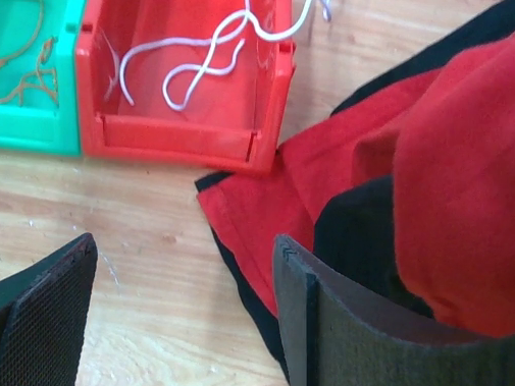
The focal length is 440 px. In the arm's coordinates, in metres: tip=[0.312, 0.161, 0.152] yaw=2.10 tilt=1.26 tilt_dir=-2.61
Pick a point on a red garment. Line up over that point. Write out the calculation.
Red garment: pixel (514, 122)
Spot straight below the gripper: (194, 302)
Gap right in the image ≈ 0.080 m
Gap up in the image ≈ 0.016 m
Image right, in the arm's axes = (cos(yaw), sin(yaw)) = (cos(2.10), sin(2.10)) = (-0.505, 0.863)
Image up, in the arm's axes = (-sin(yaw), cos(yaw)) = (-0.863, -0.505)
Move = gap right × image right + gap up × image up = 0.080 × (-0.505, 0.863) + 0.016 × (-0.863, -0.505) = (-0.054, 0.061) m
Target = tip + move = (0.312, 0.161) + (-0.054, 0.061) = (0.258, 0.222) m
Length of the move = √((-0.054)² + 0.061²) = 0.081 m
Lined up already (within 0.02 m)? 0.081 ≥ 0.02, so no
